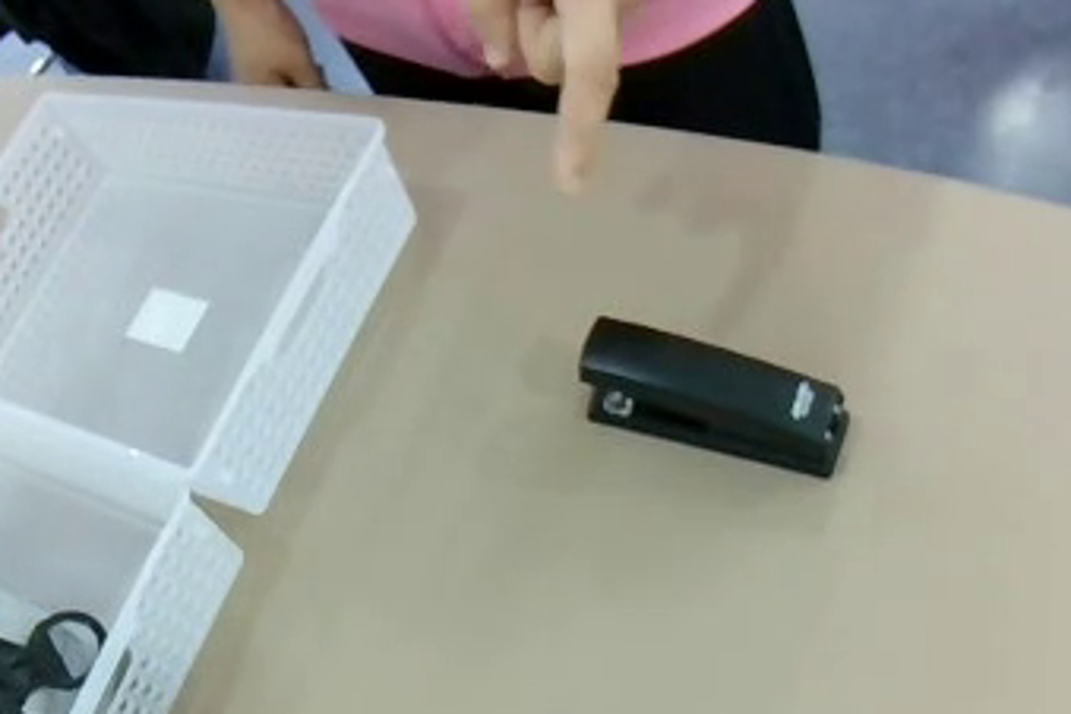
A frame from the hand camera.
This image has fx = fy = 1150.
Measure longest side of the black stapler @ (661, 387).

about 11.6 centimetres

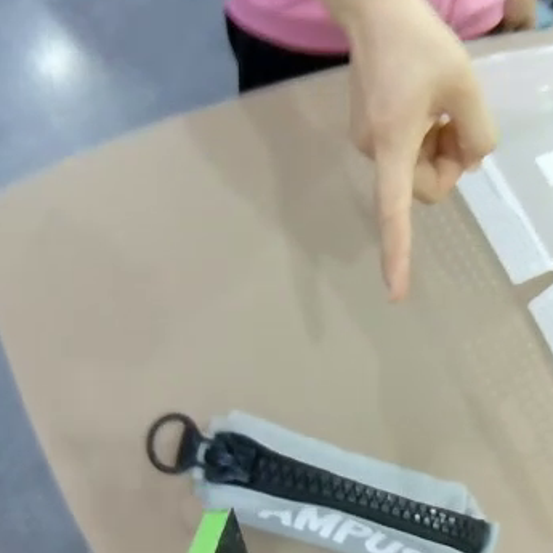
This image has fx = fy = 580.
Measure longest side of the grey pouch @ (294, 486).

about 27.0 centimetres

